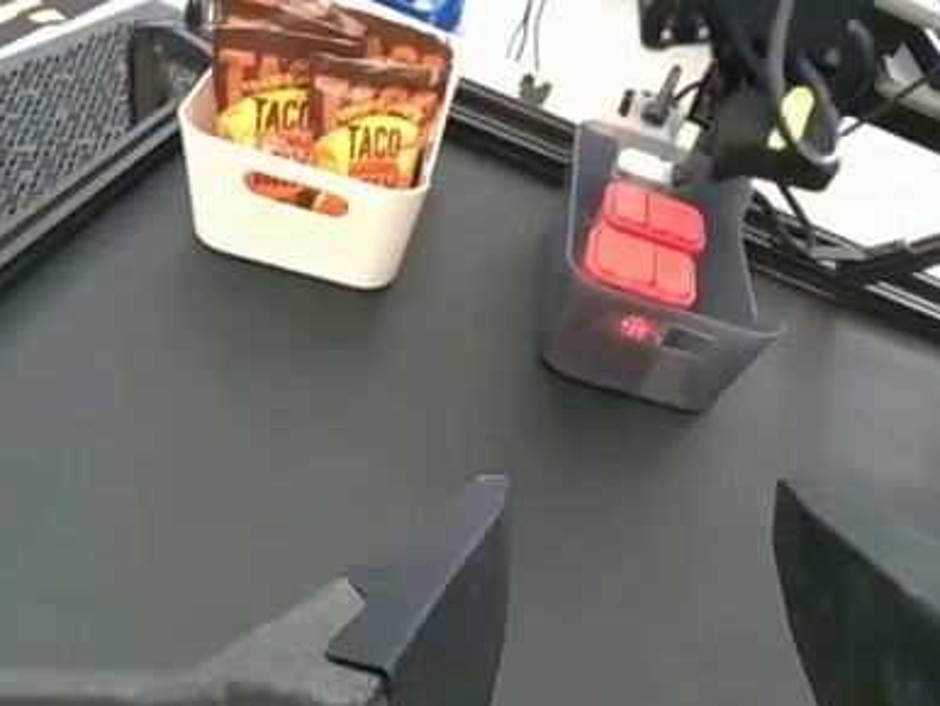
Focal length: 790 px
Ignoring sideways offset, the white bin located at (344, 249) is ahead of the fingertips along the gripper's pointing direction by 0.362 m.
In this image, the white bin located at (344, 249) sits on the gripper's left.
